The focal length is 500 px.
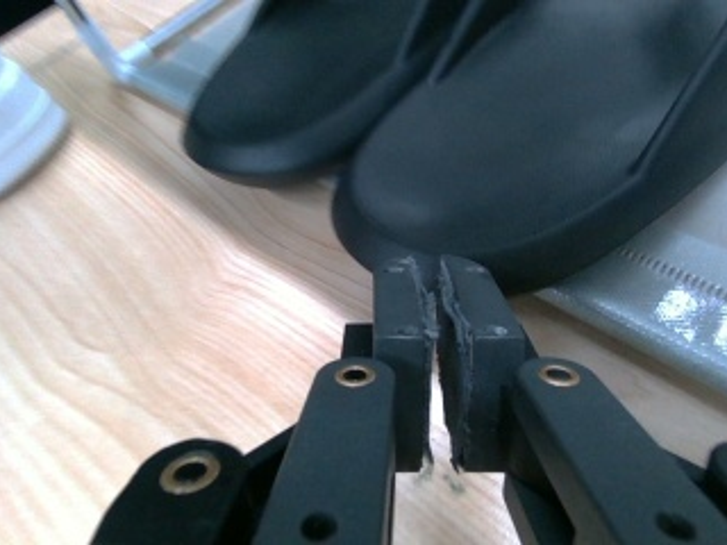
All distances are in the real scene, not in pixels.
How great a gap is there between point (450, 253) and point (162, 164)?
17.2 centimetres

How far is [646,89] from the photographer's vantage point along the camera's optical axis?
0.14 m

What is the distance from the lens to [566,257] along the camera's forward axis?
0.13m

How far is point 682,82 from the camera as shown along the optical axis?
0.14 metres

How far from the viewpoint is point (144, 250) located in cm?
21.2

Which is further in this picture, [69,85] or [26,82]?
[69,85]

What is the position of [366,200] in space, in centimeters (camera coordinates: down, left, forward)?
(-2.1, -0.1, 14.5)

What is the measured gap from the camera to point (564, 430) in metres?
0.06

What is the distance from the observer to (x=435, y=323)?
0.09m

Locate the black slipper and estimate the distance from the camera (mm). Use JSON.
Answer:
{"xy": [587, 146], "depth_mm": 138}

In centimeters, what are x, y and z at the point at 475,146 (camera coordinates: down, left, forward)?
(-3.8, -3.4, 14.9)

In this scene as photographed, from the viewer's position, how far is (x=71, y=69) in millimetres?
324

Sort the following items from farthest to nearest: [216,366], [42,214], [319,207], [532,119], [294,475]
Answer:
[42,214]
[319,207]
[216,366]
[532,119]
[294,475]

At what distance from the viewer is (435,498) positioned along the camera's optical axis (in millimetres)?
130

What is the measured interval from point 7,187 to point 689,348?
0.989 feet

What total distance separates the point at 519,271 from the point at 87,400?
151 millimetres

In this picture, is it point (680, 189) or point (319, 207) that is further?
point (319, 207)

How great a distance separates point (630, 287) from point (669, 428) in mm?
41
